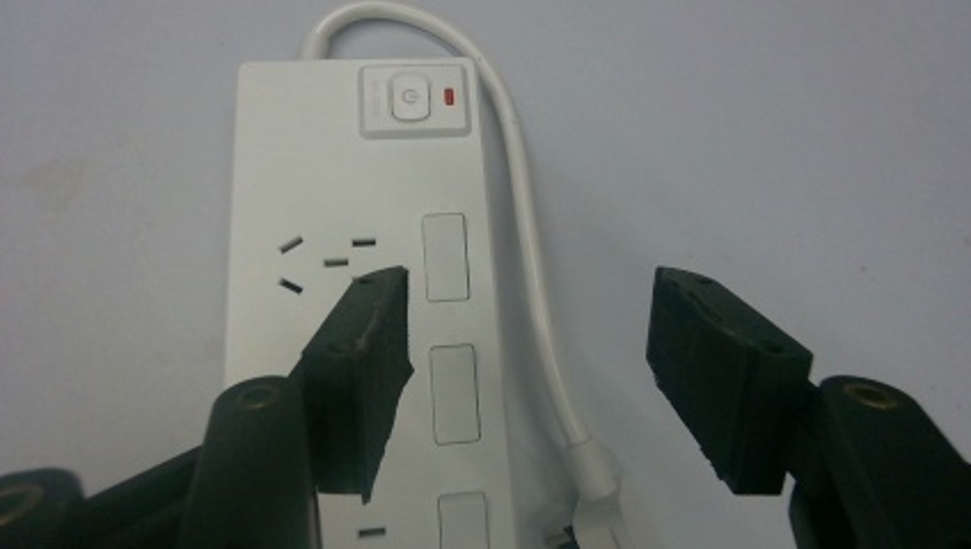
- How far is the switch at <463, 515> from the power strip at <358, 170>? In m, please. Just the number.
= 0.115
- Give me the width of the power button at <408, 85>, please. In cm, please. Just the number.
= 1.3
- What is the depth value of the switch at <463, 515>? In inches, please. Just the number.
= 5.8
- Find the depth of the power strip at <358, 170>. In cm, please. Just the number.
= 16.9
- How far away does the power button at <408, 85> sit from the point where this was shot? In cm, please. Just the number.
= 17.4
